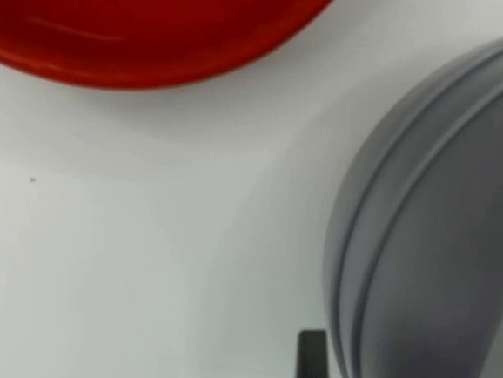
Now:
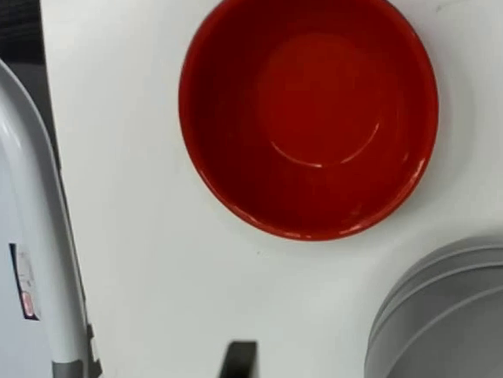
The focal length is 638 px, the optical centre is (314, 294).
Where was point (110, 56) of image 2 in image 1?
out of view
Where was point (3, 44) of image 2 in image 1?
out of view
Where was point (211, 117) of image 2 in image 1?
out of view
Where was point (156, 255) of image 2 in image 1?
out of view
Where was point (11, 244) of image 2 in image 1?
out of view
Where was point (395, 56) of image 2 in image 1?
out of view
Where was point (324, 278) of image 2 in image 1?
[182, 210]
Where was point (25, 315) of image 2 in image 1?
out of view
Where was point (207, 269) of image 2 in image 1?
out of view
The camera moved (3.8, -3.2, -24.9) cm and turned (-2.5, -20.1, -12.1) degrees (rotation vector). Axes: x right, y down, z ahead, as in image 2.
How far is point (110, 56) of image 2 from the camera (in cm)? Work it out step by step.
Same point in image 1: out of view, so can't triangulate
Estimated depth ≈ 45.9 cm
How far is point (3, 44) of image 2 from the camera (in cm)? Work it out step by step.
Same point in image 1: out of view, so can't triangulate
Estimated depth ≈ 131.1 cm
